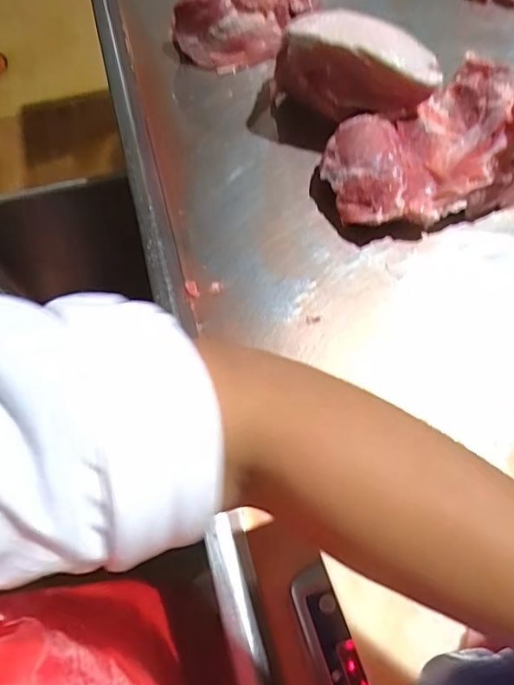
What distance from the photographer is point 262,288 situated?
25.82 inches

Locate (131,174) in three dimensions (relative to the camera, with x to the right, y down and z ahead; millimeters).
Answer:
(-182, -243, 737)

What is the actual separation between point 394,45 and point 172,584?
90.4 cm

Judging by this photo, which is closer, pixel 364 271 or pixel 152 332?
pixel 152 332

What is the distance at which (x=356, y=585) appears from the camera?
369mm

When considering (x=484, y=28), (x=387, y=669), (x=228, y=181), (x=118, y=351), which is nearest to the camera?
(x=118, y=351)

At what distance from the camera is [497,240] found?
66.7 centimetres

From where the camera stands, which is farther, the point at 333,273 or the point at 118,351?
the point at 333,273

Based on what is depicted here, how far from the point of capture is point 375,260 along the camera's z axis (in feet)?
2.178

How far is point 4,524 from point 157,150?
70.1cm

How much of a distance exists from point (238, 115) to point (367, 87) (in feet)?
0.731

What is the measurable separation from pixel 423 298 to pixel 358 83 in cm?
30.4

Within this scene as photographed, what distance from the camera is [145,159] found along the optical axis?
74.3cm

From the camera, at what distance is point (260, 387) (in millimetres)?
200

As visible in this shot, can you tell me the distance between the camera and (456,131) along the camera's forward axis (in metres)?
0.686

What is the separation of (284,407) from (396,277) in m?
0.504

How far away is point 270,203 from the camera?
2.339 ft

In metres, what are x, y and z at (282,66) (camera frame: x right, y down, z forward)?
(0.038, -0.402, 0.741)

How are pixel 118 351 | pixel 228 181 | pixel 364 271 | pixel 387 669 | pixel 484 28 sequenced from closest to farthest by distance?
pixel 118 351 < pixel 387 669 < pixel 364 271 < pixel 228 181 < pixel 484 28

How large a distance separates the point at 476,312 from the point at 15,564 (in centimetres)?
60.8

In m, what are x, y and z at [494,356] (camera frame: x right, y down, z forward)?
(0.296, 0.018, 0.608)

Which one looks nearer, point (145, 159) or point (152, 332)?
point (152, 332)

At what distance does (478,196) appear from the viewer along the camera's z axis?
2.121ft
